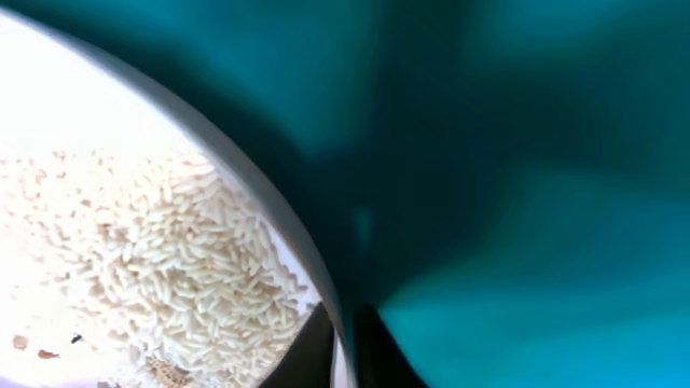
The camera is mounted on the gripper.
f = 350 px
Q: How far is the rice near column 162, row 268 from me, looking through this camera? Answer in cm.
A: Approx. 8.4 centimeters.
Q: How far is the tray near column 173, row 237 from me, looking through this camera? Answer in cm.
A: Approx. 8.1 centimeters.
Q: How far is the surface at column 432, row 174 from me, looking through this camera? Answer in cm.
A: Approx. 7.9 centimeters.
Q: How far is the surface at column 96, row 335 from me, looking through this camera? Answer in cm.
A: Approx. 9.5 centimeters.
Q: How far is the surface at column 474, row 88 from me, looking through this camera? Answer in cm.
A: Approx. 6.9 centimeters.
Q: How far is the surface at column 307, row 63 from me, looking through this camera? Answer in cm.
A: Approx. 6.9 centimeters.
